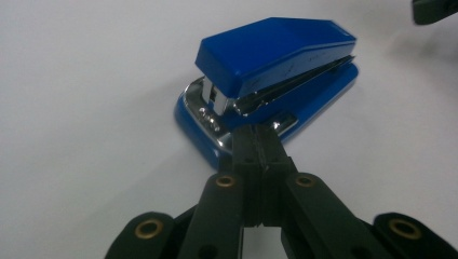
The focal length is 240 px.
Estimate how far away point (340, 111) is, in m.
0.16
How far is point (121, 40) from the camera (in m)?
0.17
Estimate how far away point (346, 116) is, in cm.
15.6
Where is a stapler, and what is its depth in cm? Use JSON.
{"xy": [275, 65], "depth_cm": 10.1}
